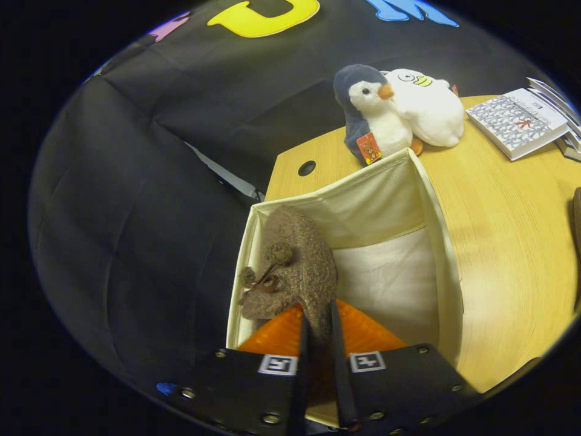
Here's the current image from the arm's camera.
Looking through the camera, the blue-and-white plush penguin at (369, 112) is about 25.6 centimetres away.
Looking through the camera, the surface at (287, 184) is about 56.0 centimetres away.
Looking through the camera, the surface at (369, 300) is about 23.6 centimetres away.
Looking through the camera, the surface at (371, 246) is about 26.9 centimetres away.
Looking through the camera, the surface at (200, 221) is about 73.2 centimetres away.
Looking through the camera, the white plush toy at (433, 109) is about 21.8 centimetres away.
